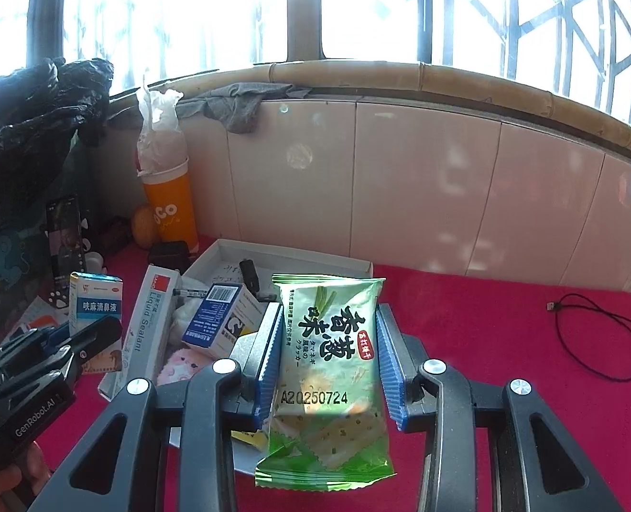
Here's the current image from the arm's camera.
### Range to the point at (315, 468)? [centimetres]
Approximately 8.6 centimetres.

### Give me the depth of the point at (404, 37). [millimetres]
Approximately 398 millimetres.

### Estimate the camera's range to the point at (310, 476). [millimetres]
Approximately 84 millimetres.

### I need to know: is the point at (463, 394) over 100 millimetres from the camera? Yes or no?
No.

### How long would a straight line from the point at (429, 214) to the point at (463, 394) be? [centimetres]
Approximately 37.3 centimetres.

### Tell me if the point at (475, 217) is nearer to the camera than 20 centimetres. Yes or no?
No.

